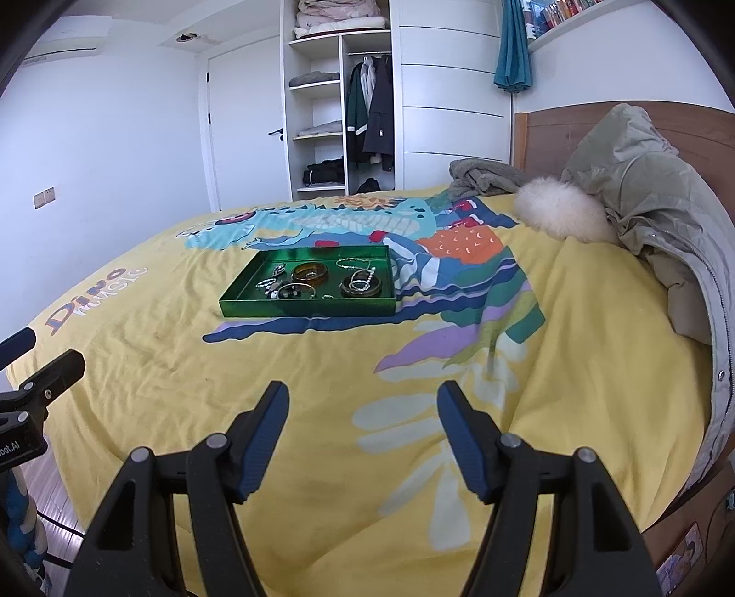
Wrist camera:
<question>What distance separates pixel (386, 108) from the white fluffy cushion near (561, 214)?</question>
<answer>approximately 146.1 centimeters</answer>
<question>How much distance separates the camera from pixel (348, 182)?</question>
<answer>approximately 176.5 centimeters</answer>
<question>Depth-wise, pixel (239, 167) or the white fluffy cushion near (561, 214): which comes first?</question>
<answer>the white fluffy cushion near (561, 214)</answer>
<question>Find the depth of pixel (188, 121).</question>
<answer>approximately 180.9 centimeters</answer>
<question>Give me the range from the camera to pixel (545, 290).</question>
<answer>approximately 32.6 centimeters</answer>
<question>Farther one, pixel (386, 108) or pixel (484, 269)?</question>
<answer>pixel (386, 108)</answer>
